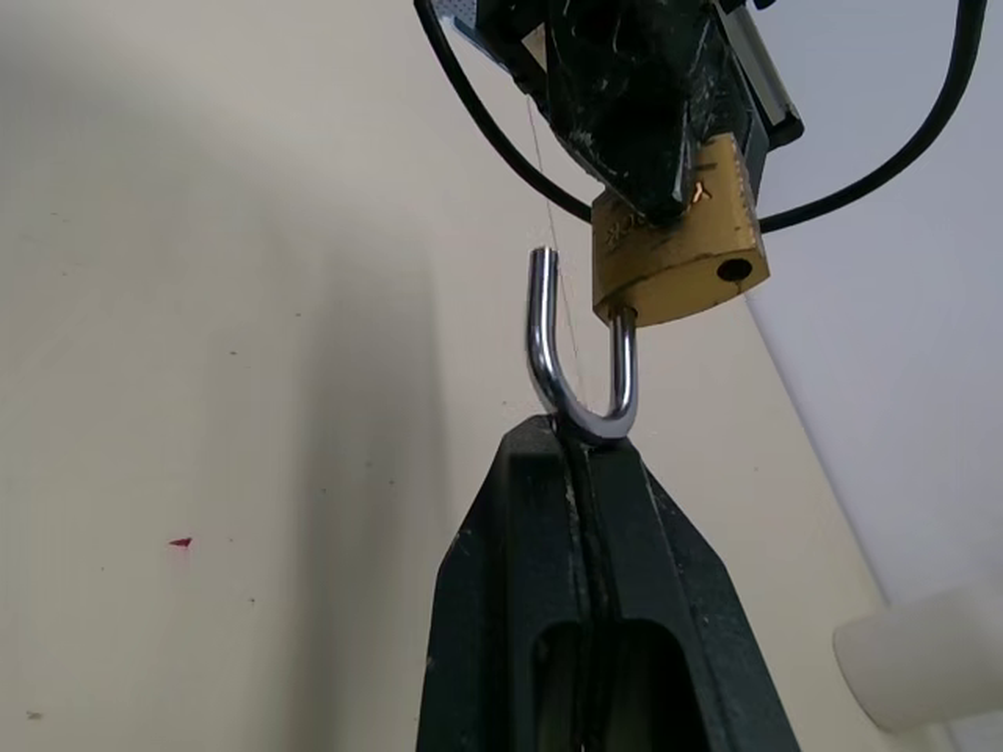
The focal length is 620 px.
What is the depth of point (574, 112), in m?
0.101
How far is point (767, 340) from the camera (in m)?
0.719
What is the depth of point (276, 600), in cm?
20.9
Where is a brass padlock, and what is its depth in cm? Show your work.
Pixel: (674, 273)
Endpoints: (593, 262), (753, 208)
Span in pixels = √((753 − 593)² + (262 − 208)²) = 169 px
Real span ≈ 2.7 cm
Distance from the camera = focal length × real span ÷ span in pixels = 620 × 2.7 ÷ 169 = 9.9 cm
